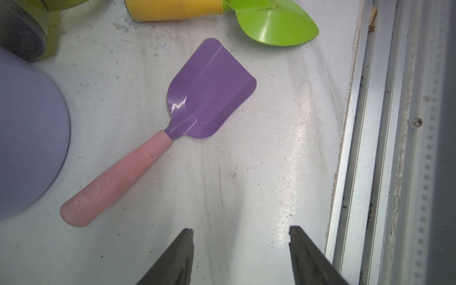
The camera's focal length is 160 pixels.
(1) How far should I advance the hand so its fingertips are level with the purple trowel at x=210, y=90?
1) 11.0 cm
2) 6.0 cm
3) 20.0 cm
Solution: 1
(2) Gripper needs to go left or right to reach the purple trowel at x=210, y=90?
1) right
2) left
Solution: 2
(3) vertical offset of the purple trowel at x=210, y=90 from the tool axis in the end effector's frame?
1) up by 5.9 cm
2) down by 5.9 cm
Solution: 1
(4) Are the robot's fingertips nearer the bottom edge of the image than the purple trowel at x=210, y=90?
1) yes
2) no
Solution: 1
